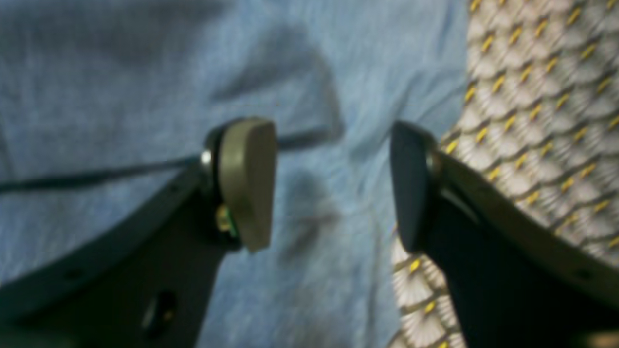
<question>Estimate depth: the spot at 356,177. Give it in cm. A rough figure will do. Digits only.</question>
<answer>17</answer>
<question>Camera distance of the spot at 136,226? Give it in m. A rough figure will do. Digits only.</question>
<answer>0.07</answer>
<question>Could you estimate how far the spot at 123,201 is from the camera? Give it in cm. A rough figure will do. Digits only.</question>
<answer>14</answer>
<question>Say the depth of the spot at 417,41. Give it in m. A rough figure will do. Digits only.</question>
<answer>0.18</answer>
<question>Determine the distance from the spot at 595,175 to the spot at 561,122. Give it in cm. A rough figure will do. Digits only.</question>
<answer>5</answer>
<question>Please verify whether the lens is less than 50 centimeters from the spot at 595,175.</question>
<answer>Yes</answer>
